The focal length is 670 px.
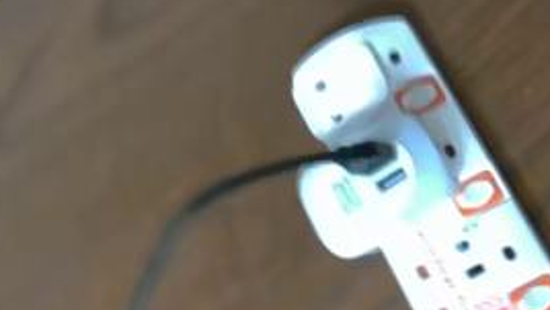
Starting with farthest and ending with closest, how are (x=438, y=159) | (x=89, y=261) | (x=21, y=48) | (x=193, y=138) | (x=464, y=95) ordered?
1. (x=21, y=48)
2. (x=89, y=261)
3. (x=193, y=138)
4. (x=464, y=95)
5. (x=438, y=159)

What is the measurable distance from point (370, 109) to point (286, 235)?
0.095 meters

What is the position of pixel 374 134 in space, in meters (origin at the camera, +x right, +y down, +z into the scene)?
(0.045, -0.009, 0.300)

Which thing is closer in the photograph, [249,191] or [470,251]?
[470,251]

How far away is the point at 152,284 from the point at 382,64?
0.204 m

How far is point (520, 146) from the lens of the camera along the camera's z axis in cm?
32.4

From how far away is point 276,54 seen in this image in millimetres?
395

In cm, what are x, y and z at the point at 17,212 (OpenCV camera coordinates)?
(-18.7, 4.2, 48.6)

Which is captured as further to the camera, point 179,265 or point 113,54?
point 113,54

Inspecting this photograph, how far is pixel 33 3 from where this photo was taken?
19.45 inches

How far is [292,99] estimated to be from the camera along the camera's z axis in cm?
38.6

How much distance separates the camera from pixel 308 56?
384 millimetres

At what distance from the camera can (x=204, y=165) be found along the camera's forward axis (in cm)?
41.2

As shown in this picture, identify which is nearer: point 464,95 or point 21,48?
point 464,95

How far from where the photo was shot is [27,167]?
0.483m

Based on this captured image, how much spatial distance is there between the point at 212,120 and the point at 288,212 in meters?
0.077

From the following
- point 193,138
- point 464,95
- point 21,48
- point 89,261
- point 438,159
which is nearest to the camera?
point 438,159

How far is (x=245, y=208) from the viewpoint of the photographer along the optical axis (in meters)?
0.395

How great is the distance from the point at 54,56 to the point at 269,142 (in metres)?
0.188

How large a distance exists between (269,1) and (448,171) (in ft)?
0.544

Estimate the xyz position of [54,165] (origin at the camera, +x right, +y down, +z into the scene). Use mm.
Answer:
(-154, 8, 471)

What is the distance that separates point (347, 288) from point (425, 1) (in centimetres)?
15.9

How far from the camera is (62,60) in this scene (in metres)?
0.476
